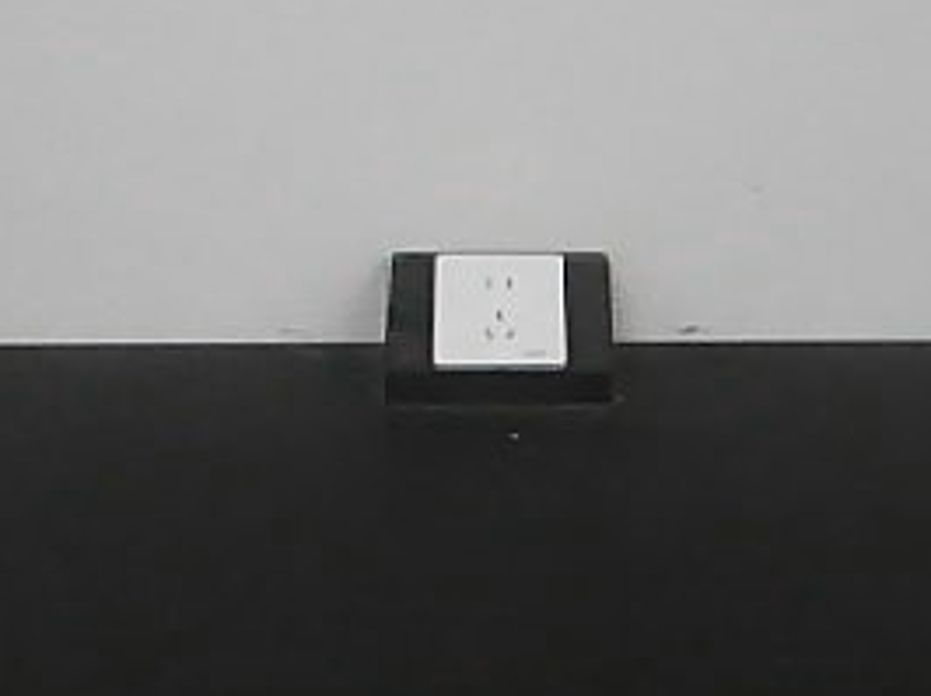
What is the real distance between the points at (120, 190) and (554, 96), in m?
0.284
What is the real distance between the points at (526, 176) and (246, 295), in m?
0.203
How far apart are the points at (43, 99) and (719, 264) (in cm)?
44.6
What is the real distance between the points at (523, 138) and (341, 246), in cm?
14.0
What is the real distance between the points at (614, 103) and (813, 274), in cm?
17.9
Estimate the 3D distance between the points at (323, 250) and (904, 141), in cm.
38.2
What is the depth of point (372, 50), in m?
1.074
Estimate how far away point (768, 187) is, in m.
1.114
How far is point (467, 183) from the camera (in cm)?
111.7
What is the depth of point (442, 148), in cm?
110.5
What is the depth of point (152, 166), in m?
1.099
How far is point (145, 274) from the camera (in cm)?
113.2
